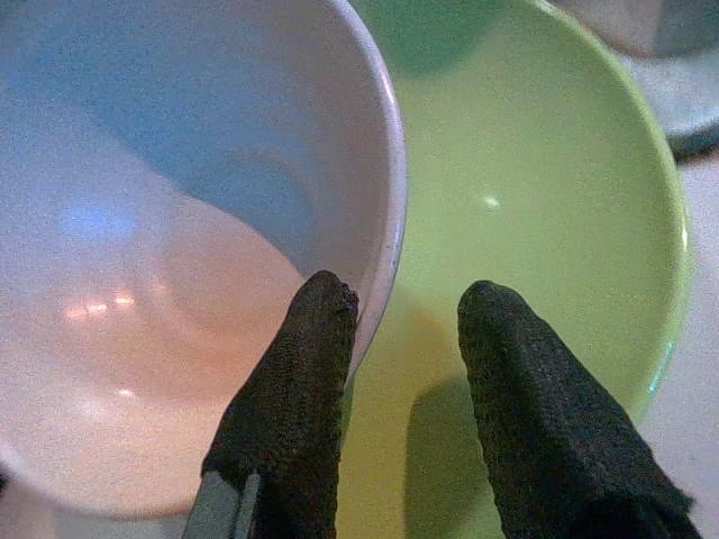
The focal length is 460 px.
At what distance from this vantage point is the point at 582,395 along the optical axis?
0.064 meters

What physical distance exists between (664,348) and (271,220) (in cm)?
11.7

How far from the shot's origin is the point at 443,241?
0.491 ft

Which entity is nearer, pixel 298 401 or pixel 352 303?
pixel 298 401

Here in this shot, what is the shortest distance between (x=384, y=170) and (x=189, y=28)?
9.0cm

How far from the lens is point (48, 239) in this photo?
0.482ft

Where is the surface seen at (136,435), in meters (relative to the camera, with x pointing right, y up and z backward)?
(-0.061, -0.044, -0.120)

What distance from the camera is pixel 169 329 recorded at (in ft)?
0.490

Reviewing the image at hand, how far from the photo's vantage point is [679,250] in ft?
0.358

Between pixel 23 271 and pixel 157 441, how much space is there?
0.242 feet

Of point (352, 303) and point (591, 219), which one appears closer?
point (352, 303)

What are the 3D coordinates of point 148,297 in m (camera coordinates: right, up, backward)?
(-0.073, -0.009, -0.154)

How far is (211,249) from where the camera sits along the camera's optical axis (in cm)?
15.8

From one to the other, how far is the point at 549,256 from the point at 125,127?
0.473 feet

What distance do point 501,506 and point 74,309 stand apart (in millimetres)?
139

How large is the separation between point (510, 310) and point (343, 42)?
0.068 meters

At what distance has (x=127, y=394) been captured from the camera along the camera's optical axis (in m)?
0.133

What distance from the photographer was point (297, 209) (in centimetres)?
14.5

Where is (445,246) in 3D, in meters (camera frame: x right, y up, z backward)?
(0.027, 0.008, -0.149)

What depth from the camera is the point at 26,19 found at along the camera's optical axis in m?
0.134

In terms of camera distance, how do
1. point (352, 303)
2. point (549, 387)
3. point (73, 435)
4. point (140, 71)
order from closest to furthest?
point (549, 387)
point (352, 303)
point (73, 435)
point (140, 71)

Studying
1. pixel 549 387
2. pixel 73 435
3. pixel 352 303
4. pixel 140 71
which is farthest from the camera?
pixel 140 71

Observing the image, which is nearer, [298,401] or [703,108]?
[298,401]
